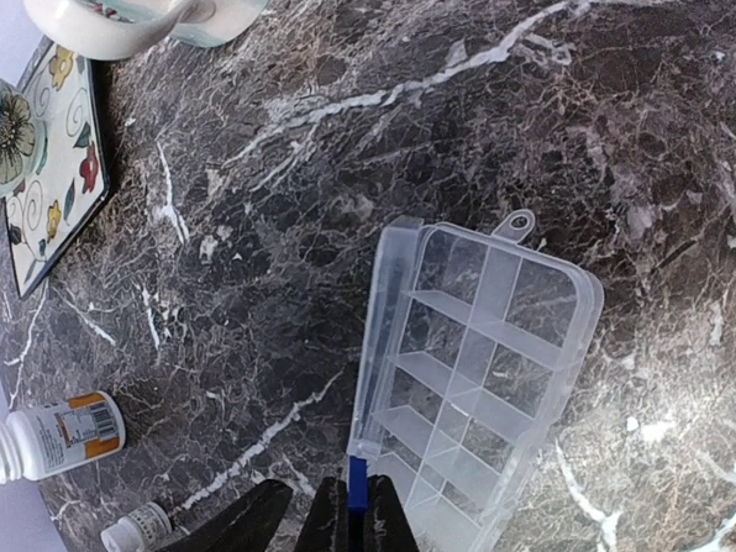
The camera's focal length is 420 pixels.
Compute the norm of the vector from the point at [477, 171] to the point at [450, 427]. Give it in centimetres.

10.4

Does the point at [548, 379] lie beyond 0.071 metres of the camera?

yes

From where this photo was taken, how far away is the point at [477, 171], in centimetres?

15.6

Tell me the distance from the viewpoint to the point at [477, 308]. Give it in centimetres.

15.9

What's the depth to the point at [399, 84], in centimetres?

16.6

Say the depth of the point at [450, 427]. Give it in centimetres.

16.6

